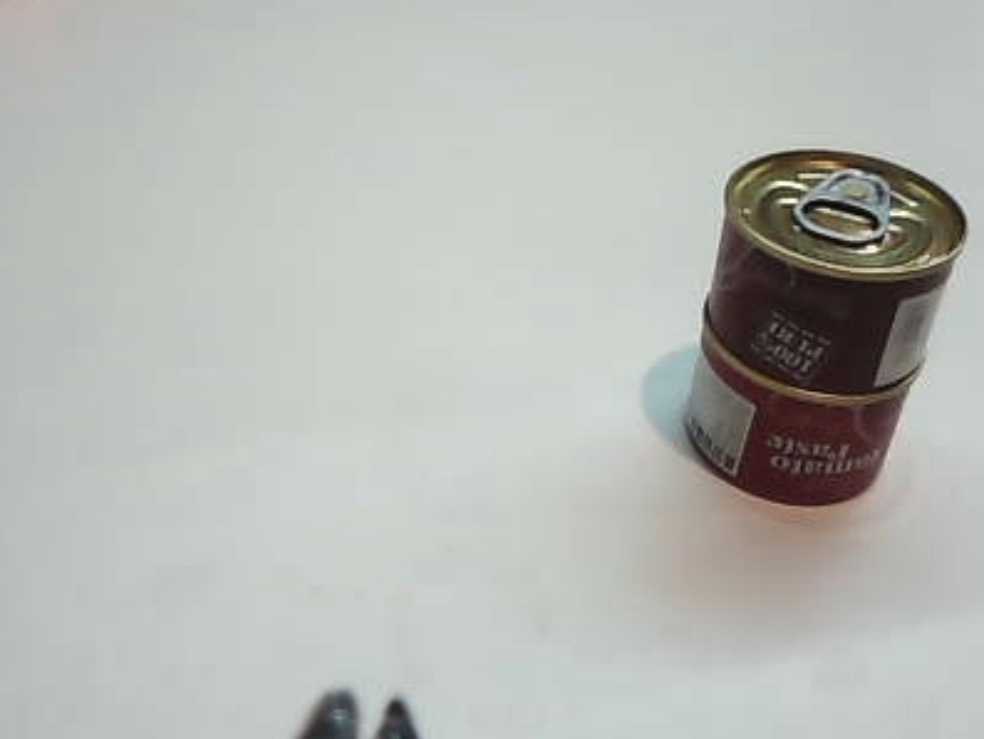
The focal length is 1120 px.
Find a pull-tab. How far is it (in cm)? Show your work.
Location: (853, 194)
Endpoints: (794, 207), (888, 207)
Apparent size = 888 - 794 = 94 px
Actual size ≈ 2.2 cm
Depth = focal length · actual size / apparent size = 1120 · 2.2 / 94 = 26.2 cm
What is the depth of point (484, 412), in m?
0.312
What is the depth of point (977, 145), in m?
0.450
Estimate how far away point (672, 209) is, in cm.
40.2
